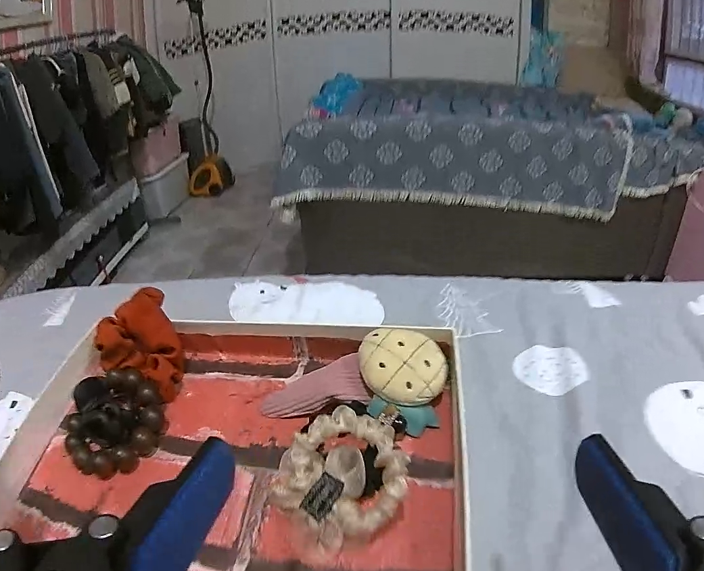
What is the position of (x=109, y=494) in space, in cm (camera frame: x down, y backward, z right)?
(14.1, -23.2, -17.7)

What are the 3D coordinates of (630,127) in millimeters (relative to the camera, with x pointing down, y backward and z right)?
(-945, -1857, 1527)

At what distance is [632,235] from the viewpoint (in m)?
1.502

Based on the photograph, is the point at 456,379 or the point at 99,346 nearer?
the point at 456,379

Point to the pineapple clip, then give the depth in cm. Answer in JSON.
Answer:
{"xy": [402, 367], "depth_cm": 26.7}

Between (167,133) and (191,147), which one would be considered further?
(191,147)

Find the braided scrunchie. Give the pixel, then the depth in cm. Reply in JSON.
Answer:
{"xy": [344, 476], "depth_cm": 21.4}

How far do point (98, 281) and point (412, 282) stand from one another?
211.2 cm

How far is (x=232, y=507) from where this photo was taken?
22.5 cm

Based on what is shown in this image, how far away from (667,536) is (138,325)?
13.90 inches

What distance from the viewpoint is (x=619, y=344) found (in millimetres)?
307

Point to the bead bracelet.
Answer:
(115, 428)

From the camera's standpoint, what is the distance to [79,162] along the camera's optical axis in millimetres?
1499

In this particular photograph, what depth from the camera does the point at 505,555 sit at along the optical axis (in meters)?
0.181

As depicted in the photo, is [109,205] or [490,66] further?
[490,66]

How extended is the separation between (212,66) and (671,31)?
3.724 metres

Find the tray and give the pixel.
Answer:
[457,505]

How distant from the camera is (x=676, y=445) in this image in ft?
0.692

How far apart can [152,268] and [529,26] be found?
3251 millimetres

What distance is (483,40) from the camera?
9.280ft

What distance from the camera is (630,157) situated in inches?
51.65
